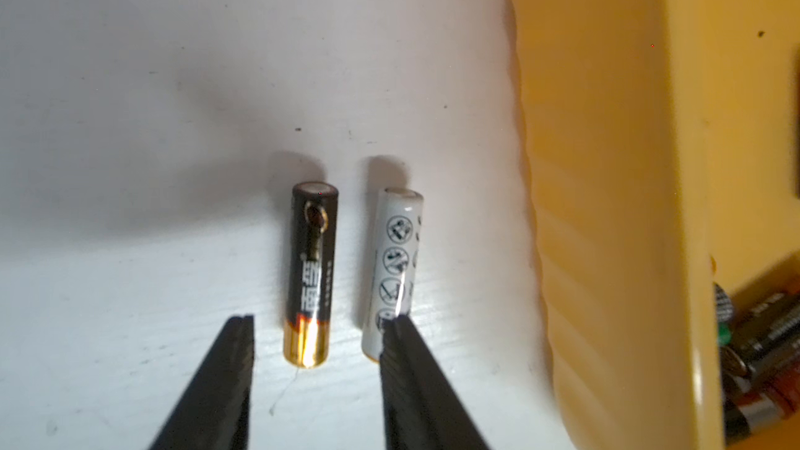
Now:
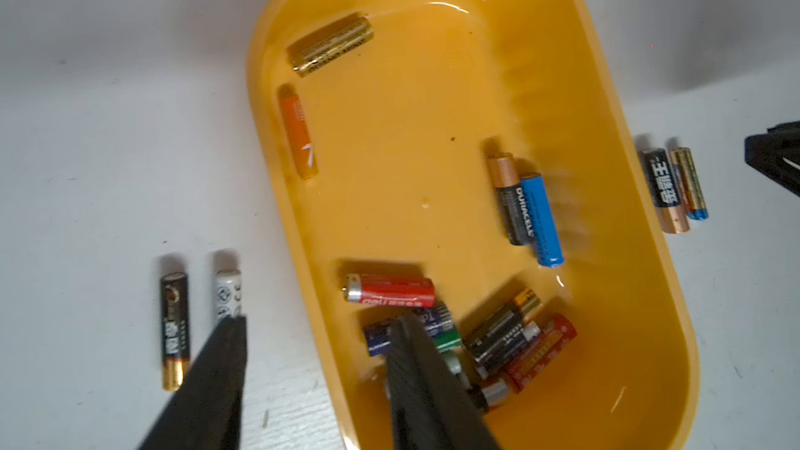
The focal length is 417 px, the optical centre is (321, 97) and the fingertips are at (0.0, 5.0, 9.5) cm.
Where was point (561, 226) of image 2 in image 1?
out of view
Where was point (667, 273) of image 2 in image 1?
out of view
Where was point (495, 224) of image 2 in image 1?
[786, 174]
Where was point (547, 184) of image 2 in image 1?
out of view
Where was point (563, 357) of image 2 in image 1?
out of view
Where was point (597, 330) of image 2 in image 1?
out of view
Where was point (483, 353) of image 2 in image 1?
[761, 357]
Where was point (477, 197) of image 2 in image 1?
[774, 129]
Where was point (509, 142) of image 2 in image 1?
out of view
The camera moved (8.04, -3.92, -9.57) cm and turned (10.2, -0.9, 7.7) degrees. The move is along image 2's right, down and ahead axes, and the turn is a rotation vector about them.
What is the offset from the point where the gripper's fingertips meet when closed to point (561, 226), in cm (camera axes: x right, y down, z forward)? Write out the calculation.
Same point in image 1: out of view, so can't triangulate
Depth ~ 24.1 cm
Right of the camera ~ 13.9 cm
Down from the camera ~ 7.0 cm
Offset = (right, down, depth) - fingertips = (13.9, 7.0, 24.1) - (0.0, 5.0, 9.5) = (13.9, 2.0, 14.6) cm
Between the fingers? no
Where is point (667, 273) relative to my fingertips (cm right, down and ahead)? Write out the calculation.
Same point in image 1: out of view, so can't triangulate
Depth ~ 18.8 cm
Right of the camera ~ 15.7 cm
Down from the camera ~ 7.5 cm
Offset = (right, down, depth) - fingertips = (15.7, 7.5, 18.8) - (0.0, 5.0, 9.5) = (15.7, 2.5, 9.3) cm
Between the fingers? no
